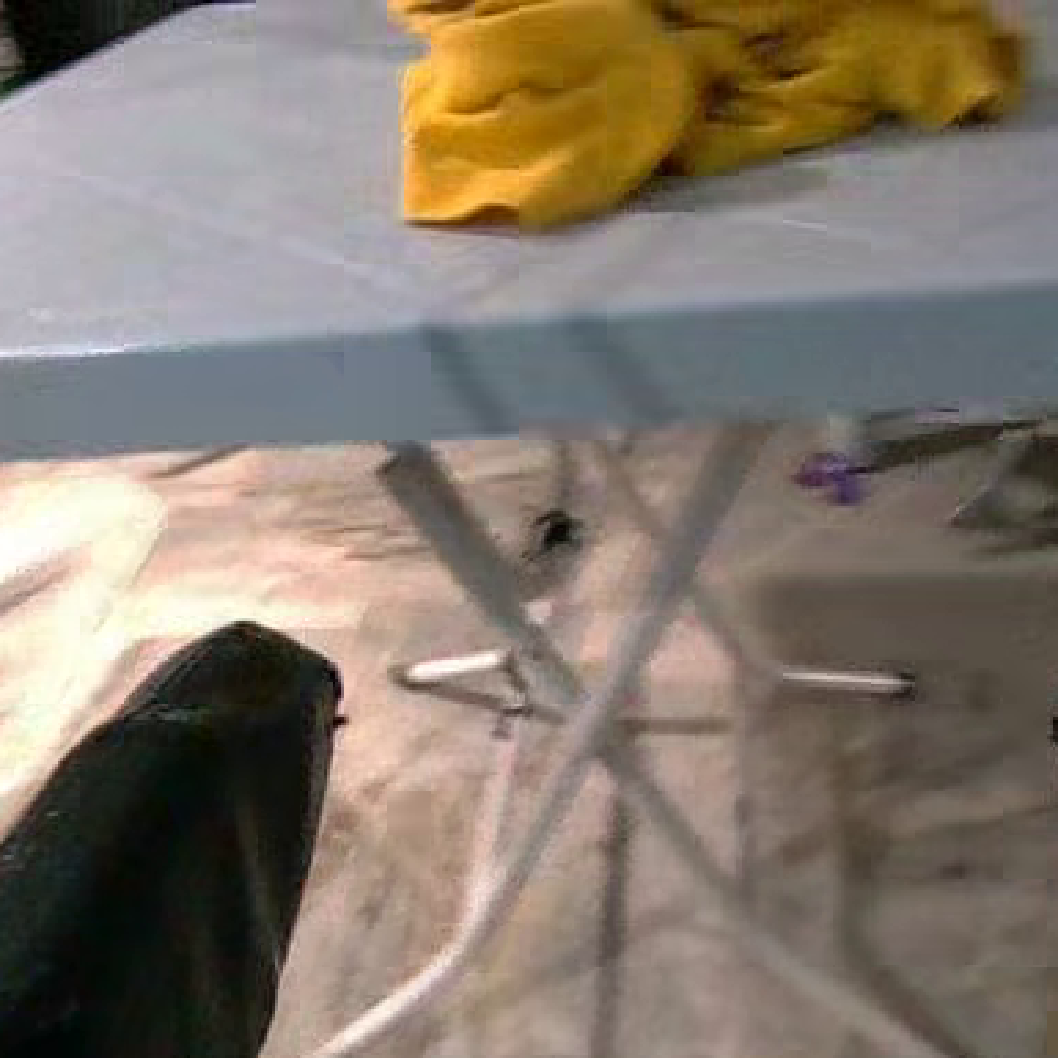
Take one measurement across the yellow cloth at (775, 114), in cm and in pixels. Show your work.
Real size ≈ 24.9 cm
Edge pixels: (402, 114), (1001, 114)
Apparent size = 1001 - 402 = 599 px
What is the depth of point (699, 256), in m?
0.373
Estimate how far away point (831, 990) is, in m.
0.872
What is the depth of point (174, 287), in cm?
40.3
